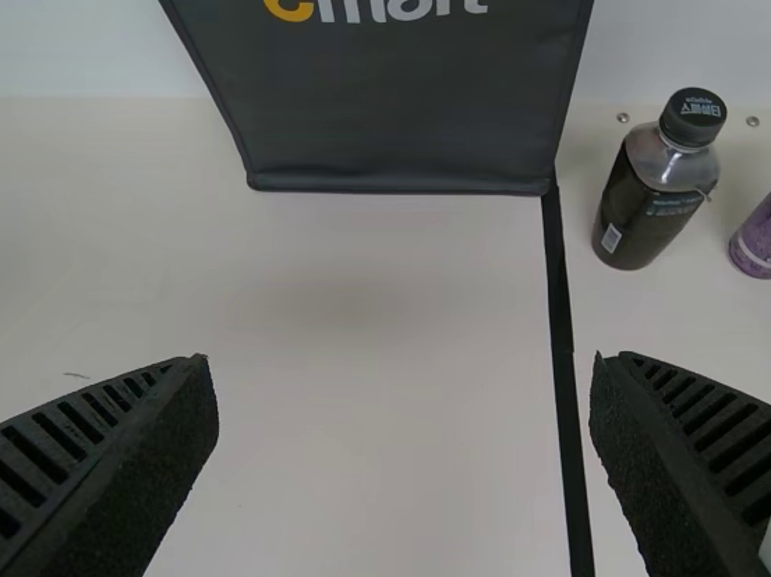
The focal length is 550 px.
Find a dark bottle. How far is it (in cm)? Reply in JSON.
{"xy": [667, 167], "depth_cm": 39.2}
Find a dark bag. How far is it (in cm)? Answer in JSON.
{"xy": [424, 96], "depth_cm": 44.5}
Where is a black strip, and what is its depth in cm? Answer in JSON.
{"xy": [558, 282], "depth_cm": 50.3}
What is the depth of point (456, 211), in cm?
53.6
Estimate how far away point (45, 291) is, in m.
0.496
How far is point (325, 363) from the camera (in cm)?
46.9
